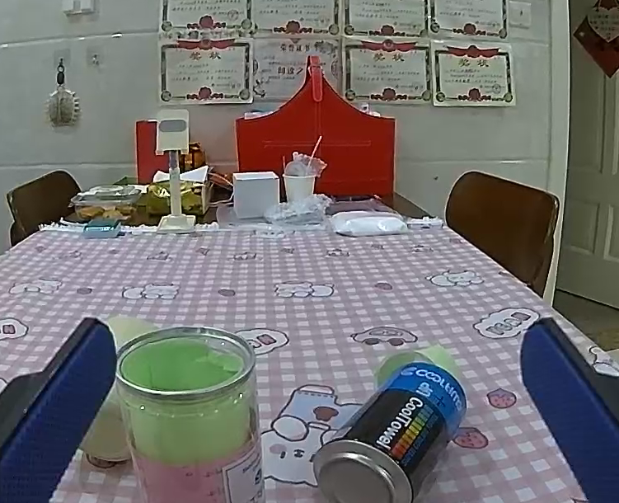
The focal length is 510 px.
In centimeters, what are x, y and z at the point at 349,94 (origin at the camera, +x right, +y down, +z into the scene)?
(11.7, -46.0, 144.9)

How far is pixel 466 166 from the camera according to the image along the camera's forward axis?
1.541 metres

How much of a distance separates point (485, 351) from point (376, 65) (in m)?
1.134

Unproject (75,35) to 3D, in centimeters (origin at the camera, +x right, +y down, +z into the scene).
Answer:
(-71.7, -63.1, 132.7)

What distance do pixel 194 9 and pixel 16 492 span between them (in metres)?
1.498

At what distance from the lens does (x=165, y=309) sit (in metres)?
0.618

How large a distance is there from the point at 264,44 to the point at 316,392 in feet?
3.926

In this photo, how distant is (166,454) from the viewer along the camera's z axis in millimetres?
214

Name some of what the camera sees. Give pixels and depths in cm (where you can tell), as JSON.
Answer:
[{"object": "clear jar", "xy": [200, 449]}, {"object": "can", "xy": [390, 445], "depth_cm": 27.5}]

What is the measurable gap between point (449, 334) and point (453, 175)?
43.05 inches

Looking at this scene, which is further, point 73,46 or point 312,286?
point 73,46

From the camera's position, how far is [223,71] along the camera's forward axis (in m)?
1.400

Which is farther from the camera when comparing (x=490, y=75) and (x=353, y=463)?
(x=490, y=75)

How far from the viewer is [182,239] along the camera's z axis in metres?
0.915

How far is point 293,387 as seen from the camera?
1.485 ft

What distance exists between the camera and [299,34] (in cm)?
138.7

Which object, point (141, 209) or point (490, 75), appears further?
point (490, 75)

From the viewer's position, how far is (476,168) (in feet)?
5.069
